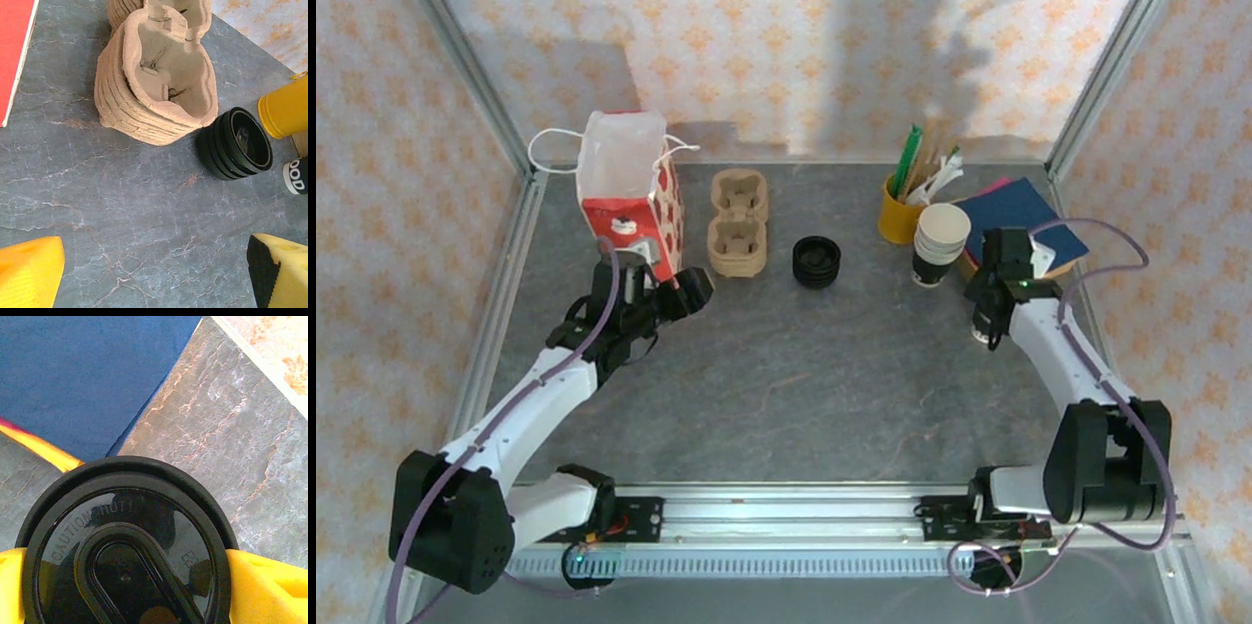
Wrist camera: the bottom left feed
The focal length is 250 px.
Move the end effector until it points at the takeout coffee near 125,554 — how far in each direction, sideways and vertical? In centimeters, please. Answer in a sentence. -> Lining the jaws up with the takeout coffee near 125,554 requires a translation of 0.1 cm left and 1.0 cm up.
